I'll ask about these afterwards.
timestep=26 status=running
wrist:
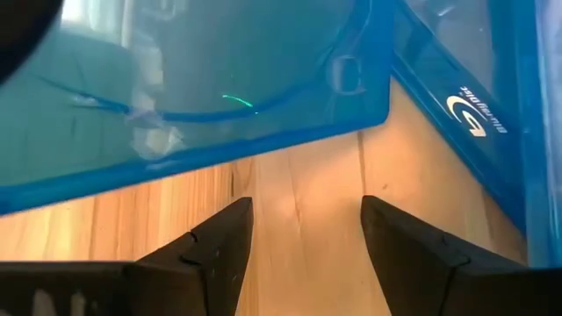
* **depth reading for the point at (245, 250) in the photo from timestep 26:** 9.2 centimeters
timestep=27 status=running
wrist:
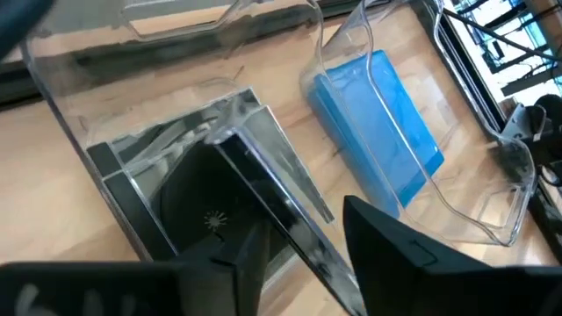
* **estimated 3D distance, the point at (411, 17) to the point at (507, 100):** 30.4 centimeters
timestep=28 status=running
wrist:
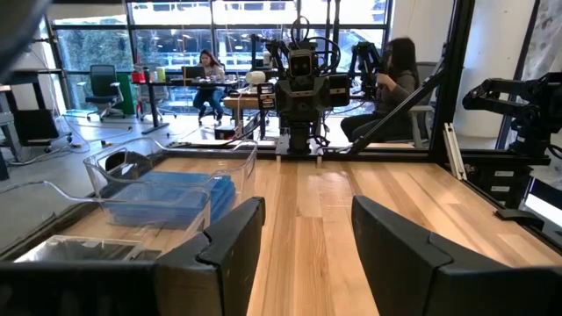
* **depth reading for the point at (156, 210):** 44.5 centimeters
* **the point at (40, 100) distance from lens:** 358.2 centimeters
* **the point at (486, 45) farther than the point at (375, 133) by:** 250.3 centimeters
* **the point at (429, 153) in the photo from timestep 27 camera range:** 37.6 centimeters
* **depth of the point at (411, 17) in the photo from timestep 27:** 53.4 centimeters
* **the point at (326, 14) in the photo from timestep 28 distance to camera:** 407.6 centimeters
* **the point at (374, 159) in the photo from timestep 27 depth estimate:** 32.5 centimeters
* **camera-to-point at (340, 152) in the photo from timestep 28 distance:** 78.3 centimeters
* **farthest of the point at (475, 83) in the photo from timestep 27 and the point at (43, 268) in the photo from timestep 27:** The point at (475, 83) in the photo from timestep 27
